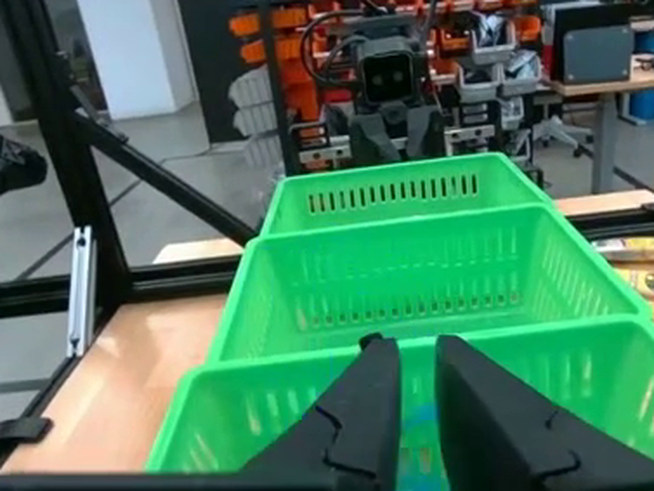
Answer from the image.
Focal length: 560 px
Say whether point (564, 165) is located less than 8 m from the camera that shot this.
Yes.
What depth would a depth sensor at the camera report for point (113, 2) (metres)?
4.74 m.
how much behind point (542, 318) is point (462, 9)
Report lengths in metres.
1.71 m.
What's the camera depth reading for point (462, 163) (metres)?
0.37 m.
